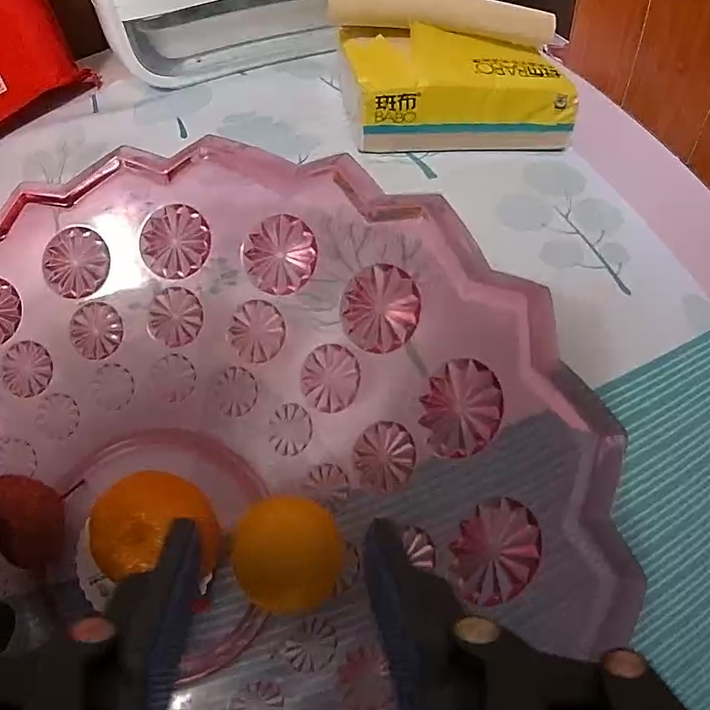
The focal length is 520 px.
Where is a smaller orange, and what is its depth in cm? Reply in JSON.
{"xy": [289, 553], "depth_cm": 14.0}
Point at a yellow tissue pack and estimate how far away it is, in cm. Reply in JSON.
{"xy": [457, 96], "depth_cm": 23.4}
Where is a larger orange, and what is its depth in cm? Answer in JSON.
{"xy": [144, 518], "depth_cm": 14.2}
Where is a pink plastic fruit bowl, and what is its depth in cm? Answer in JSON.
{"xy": [196, 367], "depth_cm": 19.8}
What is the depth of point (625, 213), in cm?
23.5
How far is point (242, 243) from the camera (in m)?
0.186
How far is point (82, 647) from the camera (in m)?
0.071
